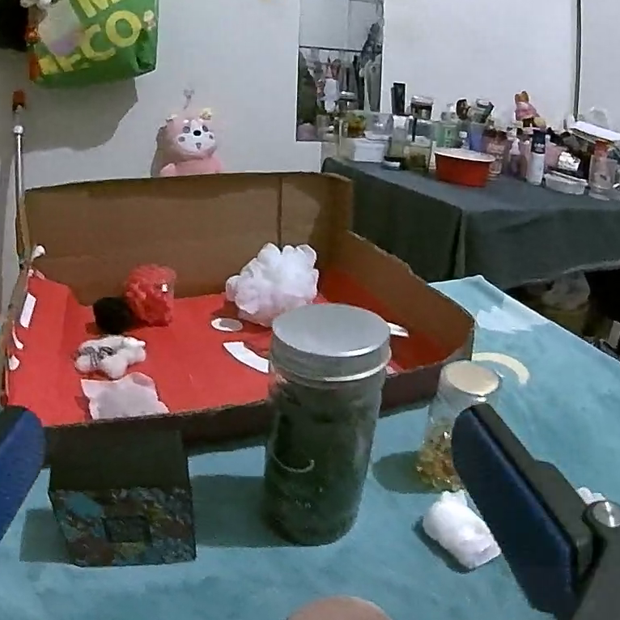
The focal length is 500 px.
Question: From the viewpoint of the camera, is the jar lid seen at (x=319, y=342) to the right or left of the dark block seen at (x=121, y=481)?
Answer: Right.

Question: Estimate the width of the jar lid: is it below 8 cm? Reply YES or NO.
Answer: YES.

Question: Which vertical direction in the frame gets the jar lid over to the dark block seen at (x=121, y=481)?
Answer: Down.

